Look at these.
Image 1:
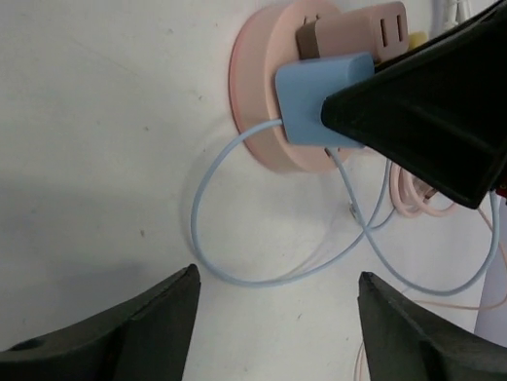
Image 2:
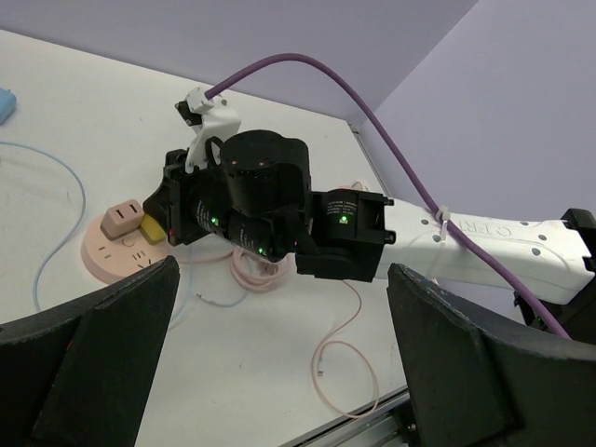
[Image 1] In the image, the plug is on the right.
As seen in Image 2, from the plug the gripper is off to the right.
